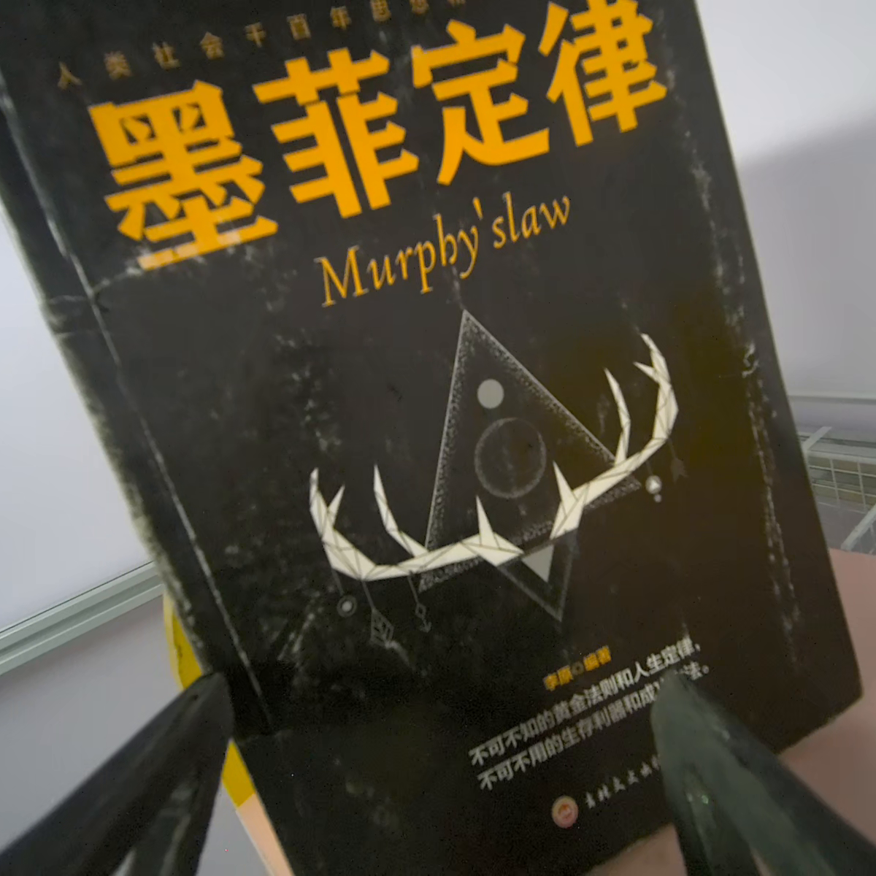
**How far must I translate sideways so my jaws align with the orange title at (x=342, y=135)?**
1.7 cm left.

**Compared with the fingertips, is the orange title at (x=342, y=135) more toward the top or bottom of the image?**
The orange title at (x=342, y=135) is closer to the top edge than the fingertips.

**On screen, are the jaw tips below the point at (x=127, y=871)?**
No.

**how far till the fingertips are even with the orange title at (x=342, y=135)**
Close to 4.8 cm.

